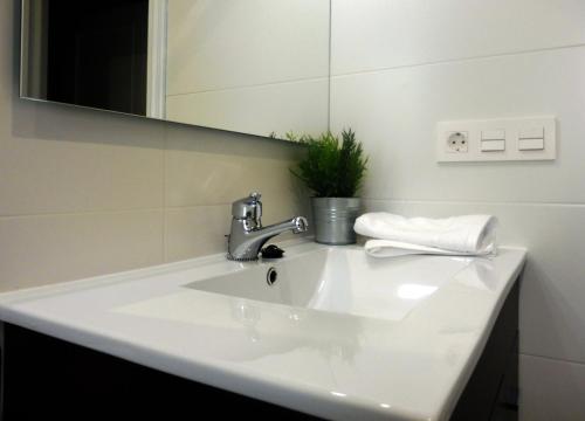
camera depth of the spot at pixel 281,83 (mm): 1195
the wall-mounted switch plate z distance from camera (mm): 1094
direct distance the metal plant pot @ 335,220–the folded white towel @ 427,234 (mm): 203
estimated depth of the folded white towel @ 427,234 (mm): 1021
